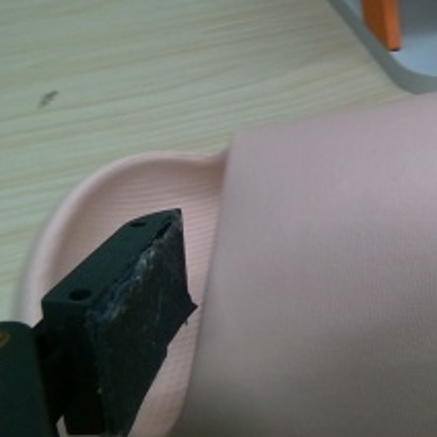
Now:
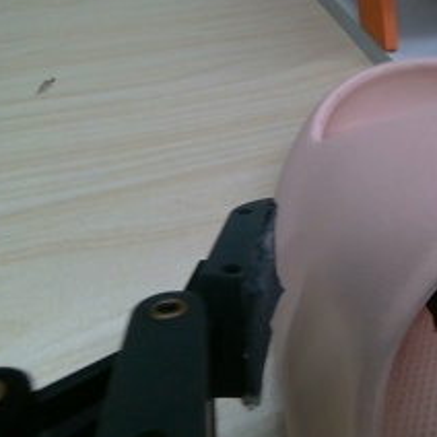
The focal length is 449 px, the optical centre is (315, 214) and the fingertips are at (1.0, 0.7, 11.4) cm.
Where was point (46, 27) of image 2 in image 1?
[51, 38]
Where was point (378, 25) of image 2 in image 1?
[380, 24]
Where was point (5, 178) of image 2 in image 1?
[3, 196]
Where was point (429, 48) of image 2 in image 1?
[434, 45]
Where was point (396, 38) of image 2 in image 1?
[400, 36]
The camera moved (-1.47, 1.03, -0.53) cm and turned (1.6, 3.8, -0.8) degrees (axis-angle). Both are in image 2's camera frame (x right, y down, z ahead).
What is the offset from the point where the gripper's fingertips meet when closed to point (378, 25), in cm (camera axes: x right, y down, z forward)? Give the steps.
Match in image 1: (380, 24)
Lens distortion: small
Corrected for the turn = (380, 24) rotated by (-1.6, -3.8, 0.8) degrees = (352, 41)
Disparity in x = 352 − 378 = -26 px
Pixels from centre = 352 − 315 = 37 px
Depth = (focal length × move right − pixels from centre × move ahead) ÷ disparity = (449 × (-1.47) − 37 × (-0.53)) ÷ (-26) = (-660.03 − (-19.61)) ÷ (-26) = -640.42 ÷ (-26) = 24.6 cm
Right of the camera = (x − centre x) × depth ÷ focal length = (378 − 315) × 24.6 ÷ 449 = 3.5 cm
Down from the camera = (y − centre y) × depth ÷ focal length = (25 − 214) × 24.6 ÷ 449 = -10.4 cm
From the fingertips = (right, down, depth) − fingertips = (3.5, -10.4, 24.6) − (1.0, 0.7, 11.4) = (2.5, -11.1, 13.2) cm
Between the fingers? no
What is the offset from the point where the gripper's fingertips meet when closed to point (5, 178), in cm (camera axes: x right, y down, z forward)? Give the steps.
Match in image 1: (3, 196)
Lens distortion: small
Corrected for the turn = (3, 196) rotated by (-1.6, -3.8, 0.8) degrees = (-43, 203)
Disparity in x = -43 − 5 = -48 px
Pixels from centre = -43 − 315 = -358 px
Depth = (focal length × move right − pixels from centre × move ahead) ÷ disparity = (449 × (-1.47) − (-358) × (-0.53)) ÷ (-48) = (-660.03 − 189.74) ÷ (-48) = -849.77 ÷ (-48) = 17.7 cm
Right of the camera ≈ -12.4 cm
Down from the camera ≈ -1.4 cm
From the fingertips = (right, down, depth) − fingertips = (-12.4, -1.4, 17.7) − (1.0, 0.7, 11.4) = (-13.4, -2.1, 6.3) cm
Between the fingers? no
